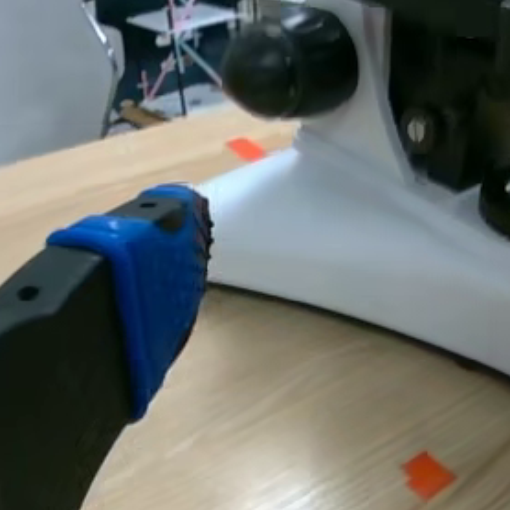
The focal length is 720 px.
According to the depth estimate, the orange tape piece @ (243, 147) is 55.9 centimeters from the camera.
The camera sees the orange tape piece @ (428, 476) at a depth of 29.7 centimeters.
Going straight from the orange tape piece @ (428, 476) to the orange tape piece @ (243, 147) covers 32.6 centimeters.
